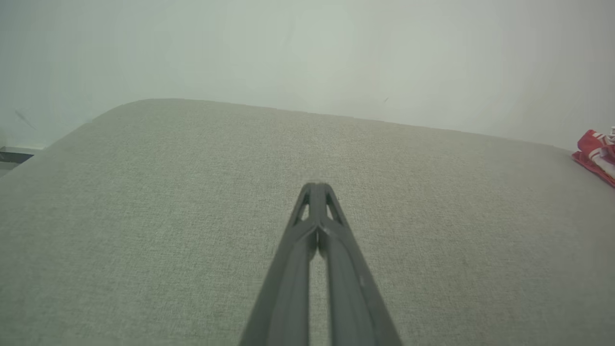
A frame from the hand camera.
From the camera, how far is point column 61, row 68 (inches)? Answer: 21.7 in.
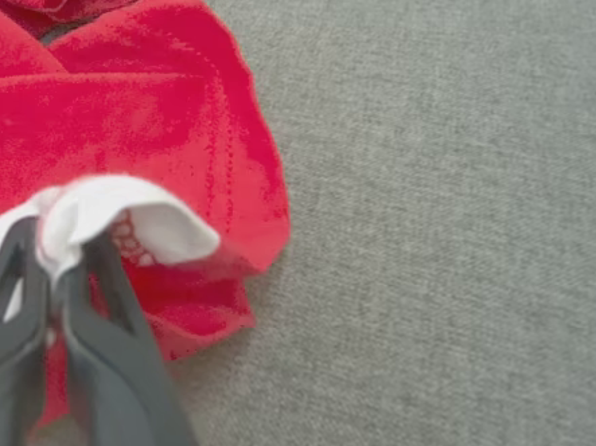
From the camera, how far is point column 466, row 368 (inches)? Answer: 5.8 in.
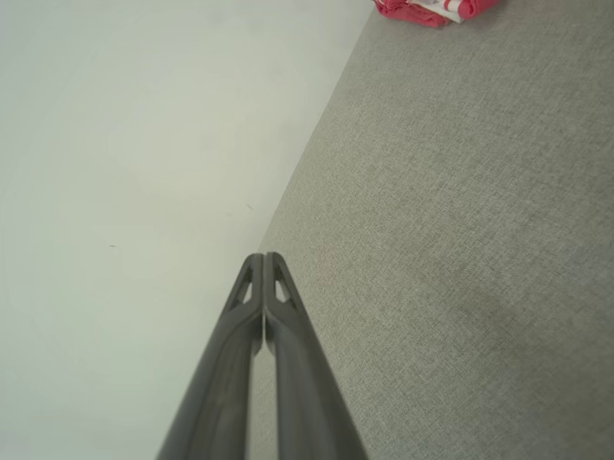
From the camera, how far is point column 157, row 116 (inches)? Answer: 20.7 in.
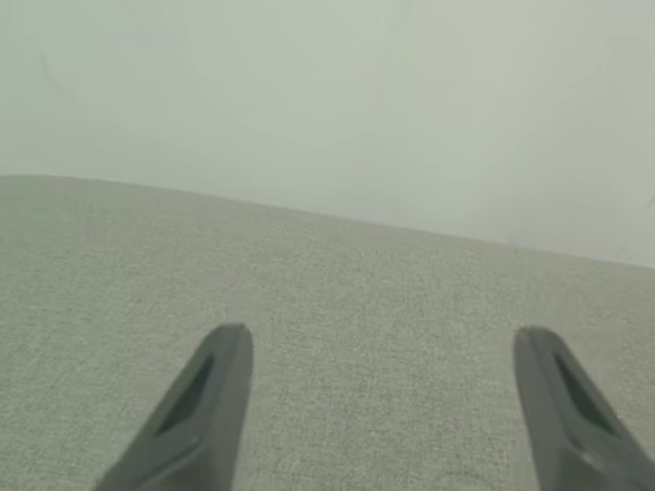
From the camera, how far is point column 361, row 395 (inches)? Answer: 10.9 in.
